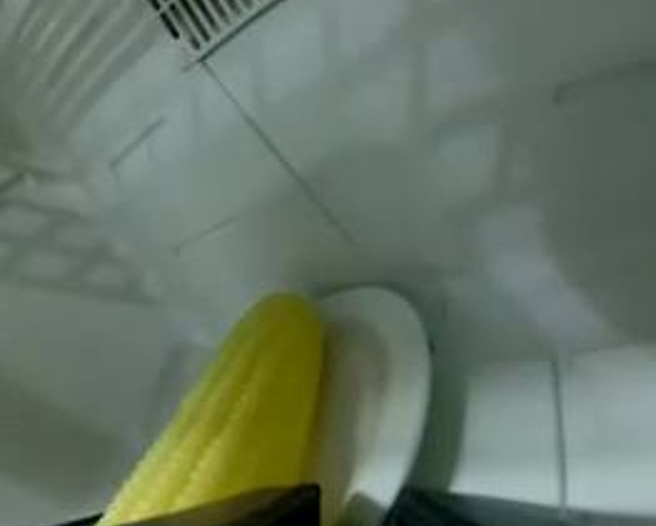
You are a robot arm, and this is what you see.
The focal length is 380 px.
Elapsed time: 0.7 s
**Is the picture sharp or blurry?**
Somewhat blurry

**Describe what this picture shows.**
A yellow corn cob lies beside a white, rounded dish-like object in what looks like a shiny white sink or basin, with dark gripper parts at the bottom edge.

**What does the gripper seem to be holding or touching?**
It seems to be holding or touching the yellow corn cob.

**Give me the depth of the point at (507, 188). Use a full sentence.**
The point at (507, 188) is at a depth of 13.3 cm.

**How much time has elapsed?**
0.7 seconds have elapsed.

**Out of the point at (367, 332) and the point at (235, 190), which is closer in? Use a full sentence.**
In the comparison between the point at (367, 332) and the point at (235, 190), the closer to the camera is the point at (367, 332).

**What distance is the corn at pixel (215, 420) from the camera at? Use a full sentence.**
The photo places the corn at pixel (215, 420) at a depth of 11.9 cm.

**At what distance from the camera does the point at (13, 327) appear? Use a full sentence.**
Along the camera's viewing axis, the point at (13, 327) is 17.4 cm out.

